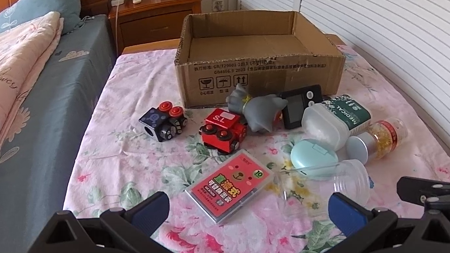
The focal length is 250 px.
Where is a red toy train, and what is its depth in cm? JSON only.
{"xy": [223, 132], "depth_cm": 28.4}
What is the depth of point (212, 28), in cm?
50.4
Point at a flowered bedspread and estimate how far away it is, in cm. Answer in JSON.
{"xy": [121, 165], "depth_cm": 28.1}
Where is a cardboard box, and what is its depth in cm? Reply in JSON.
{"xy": [231, 51], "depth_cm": 46.9}
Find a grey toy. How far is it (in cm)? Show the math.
Location: (260, 112)
Opposite edges: (230, 93), (275, 119)
Span in pixels = sqrt((275 - 230)**2 + (119 - 93)**2) = 52 px
Actual span ~ 6.8 cm
Distance = focal length * actual span / span in pixels = 250 * 6.8 / 52 = 32.7 cm
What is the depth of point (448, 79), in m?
0.40
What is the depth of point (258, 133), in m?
0.33
